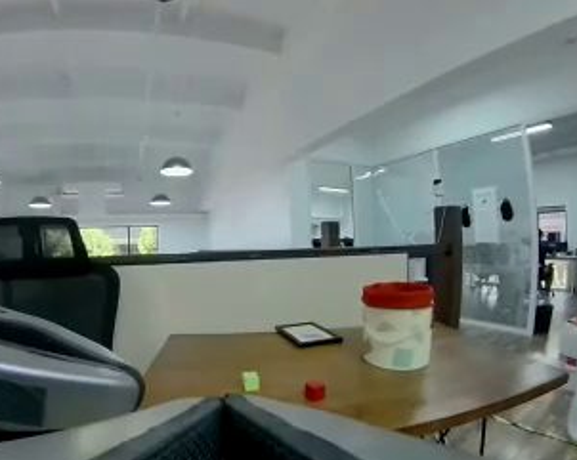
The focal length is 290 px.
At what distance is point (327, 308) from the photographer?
1256 mm

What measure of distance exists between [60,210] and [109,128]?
6.484 ft

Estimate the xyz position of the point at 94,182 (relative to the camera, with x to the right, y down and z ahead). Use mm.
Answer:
(-3683, -1001, 4729)

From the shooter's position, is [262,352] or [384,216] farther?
[384,216]

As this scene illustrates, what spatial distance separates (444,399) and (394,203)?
4503mm

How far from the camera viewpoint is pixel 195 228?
561.1cm

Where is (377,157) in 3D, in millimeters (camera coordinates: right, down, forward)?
(1516, -1224, 4887)

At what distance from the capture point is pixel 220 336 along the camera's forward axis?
2.985 feet

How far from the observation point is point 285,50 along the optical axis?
3.640m

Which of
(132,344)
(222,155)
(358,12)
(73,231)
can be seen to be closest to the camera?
(73,231)

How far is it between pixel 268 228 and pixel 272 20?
285.3cm

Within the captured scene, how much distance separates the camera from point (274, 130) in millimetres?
3975

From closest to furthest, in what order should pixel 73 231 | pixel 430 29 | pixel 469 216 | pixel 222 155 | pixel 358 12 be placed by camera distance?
pixel 73 231 < pixel 430 29 < pixel 358 12 < pixel 469 216 < pixel 222 155

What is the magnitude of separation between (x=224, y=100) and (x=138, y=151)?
195.5 centimetres

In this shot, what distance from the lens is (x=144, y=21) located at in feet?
8.912

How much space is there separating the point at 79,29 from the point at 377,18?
10.454 ft

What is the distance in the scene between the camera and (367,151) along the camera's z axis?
16.468 feet

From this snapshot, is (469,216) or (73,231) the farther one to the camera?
(469,216)

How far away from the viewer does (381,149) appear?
188.56 inches

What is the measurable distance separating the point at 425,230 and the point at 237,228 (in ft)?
9.984

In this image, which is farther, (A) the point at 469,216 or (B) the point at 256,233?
(B) the point at 256,233

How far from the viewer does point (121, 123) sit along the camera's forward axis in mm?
4149

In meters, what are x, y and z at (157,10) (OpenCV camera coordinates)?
(-1.342, -2.540, 2.625)
